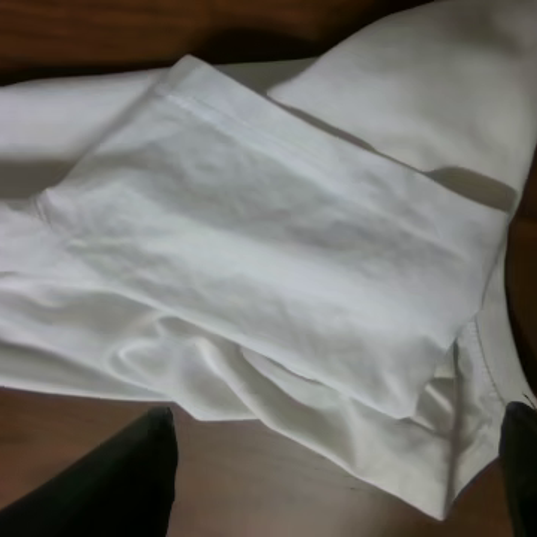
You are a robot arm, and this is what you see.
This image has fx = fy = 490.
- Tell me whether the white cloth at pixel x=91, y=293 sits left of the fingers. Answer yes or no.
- Yes.
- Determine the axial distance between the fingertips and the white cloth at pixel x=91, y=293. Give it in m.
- Around 0.143m forward.
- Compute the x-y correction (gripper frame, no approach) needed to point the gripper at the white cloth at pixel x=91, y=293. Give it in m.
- Go 0.123m left and 0.042m down.
